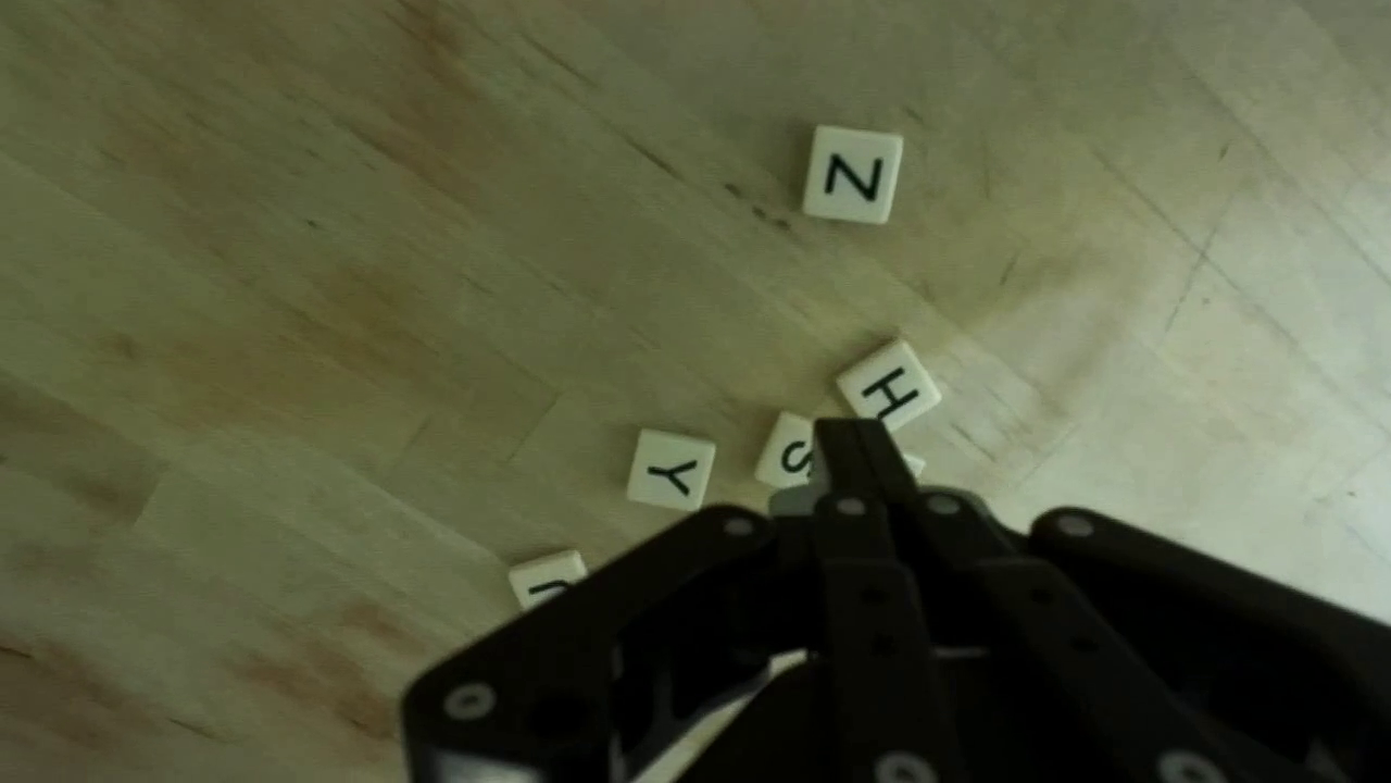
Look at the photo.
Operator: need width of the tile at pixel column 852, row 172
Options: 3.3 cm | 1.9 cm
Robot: 1.9 cm
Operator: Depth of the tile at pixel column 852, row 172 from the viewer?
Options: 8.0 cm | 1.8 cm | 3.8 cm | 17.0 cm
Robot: 17.0 cm
